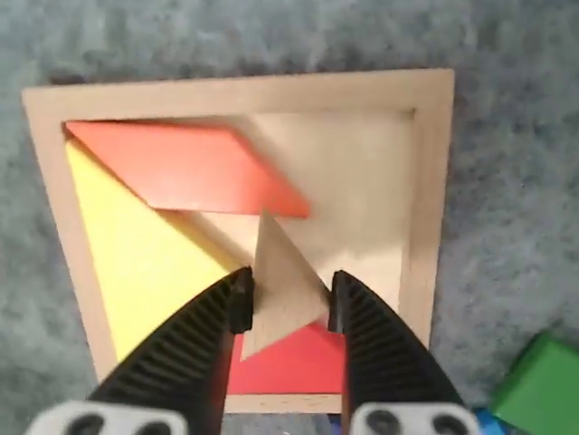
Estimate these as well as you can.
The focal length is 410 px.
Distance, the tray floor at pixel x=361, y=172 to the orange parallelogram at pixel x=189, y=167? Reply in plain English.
Between the tray floor at pixel x=361, y=172 and the orange parallelogram at pixel x=189, y=167, the distance is 0.056 metres.
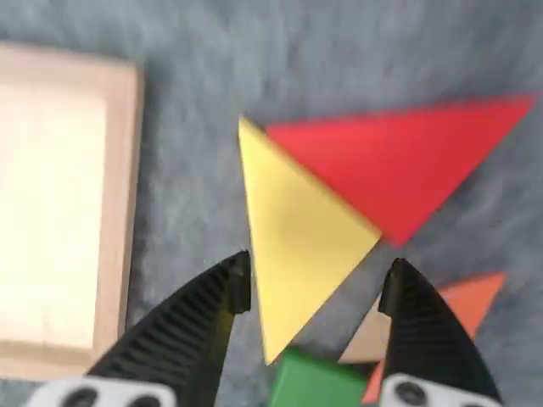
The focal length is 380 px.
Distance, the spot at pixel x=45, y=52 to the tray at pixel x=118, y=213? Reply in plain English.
Between the spot at pixel x=45, y=52 and the tray at pixel x=118, y=213, the distance is 0.063 metres.
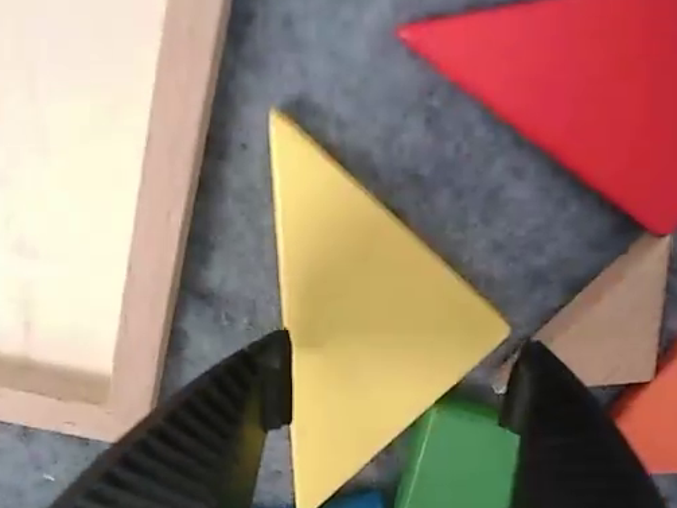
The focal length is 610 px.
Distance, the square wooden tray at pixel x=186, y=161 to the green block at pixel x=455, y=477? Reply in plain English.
Between the square wooden tray at pixel x=186, y=161 and the green block at pixel x=455, y=477, the distance is 0.095 metres.
